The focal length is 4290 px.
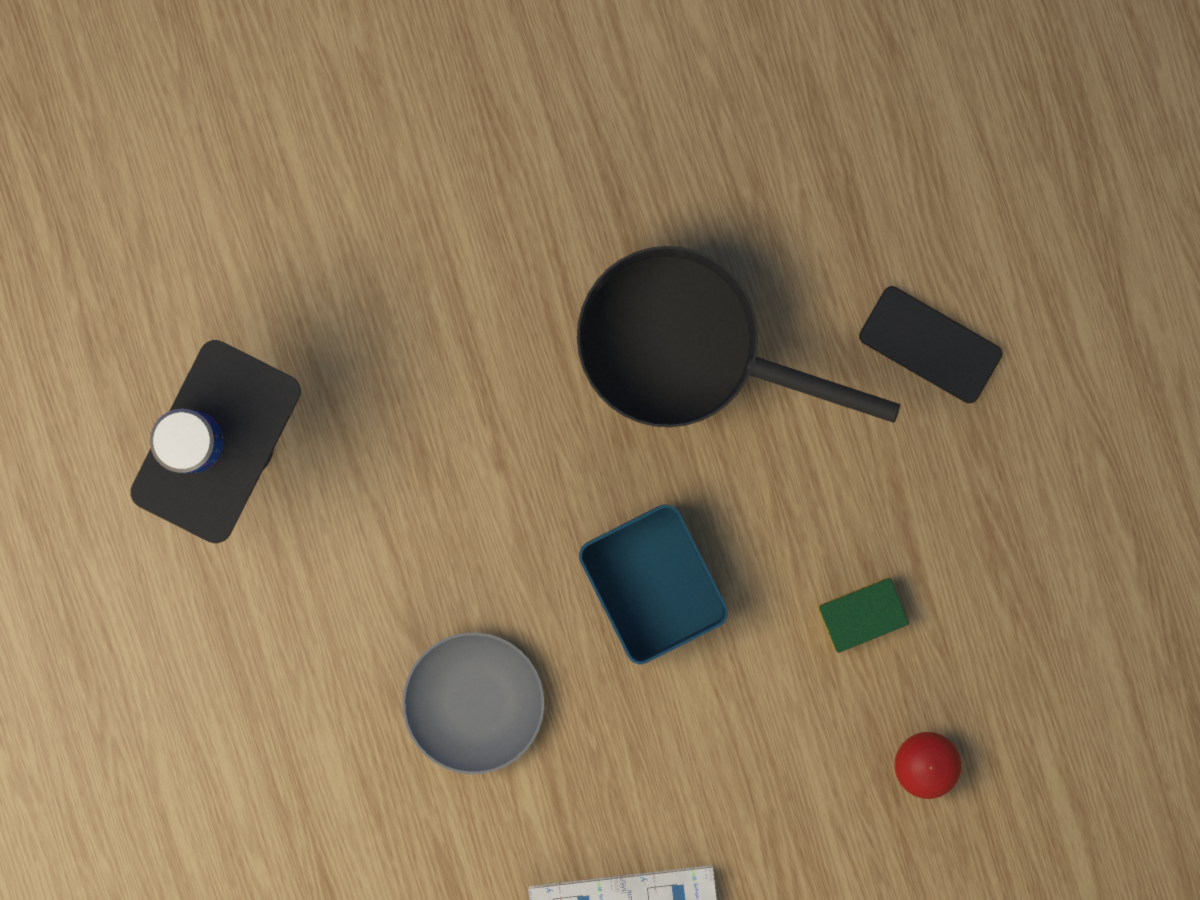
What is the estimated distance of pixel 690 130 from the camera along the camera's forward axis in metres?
4.831

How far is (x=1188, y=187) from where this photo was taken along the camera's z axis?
483.1cm

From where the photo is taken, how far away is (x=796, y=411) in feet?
15.842

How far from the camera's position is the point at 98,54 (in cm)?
483.2

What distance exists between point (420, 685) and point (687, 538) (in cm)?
34.2

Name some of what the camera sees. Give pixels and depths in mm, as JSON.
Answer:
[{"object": "phone", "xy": [930, 344], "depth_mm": 4821}, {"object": "bowl", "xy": [473, 703], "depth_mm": 4822}]

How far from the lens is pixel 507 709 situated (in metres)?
4.822

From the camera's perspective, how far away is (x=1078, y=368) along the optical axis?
482.9cm

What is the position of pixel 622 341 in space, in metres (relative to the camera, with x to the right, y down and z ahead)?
(0.025, -0.122, 4.825)

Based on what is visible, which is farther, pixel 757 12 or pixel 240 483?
pixel 757 12

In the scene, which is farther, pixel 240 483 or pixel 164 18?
pixel 164 18

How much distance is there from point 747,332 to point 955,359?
0.236 meters

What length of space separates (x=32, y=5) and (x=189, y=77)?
7.67 inches

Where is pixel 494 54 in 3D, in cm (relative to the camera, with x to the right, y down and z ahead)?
(-11.9, -44.6, 483.2)

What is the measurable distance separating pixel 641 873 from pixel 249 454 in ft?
2.266

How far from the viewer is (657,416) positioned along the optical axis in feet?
15.829

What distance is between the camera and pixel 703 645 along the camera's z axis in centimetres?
482.6
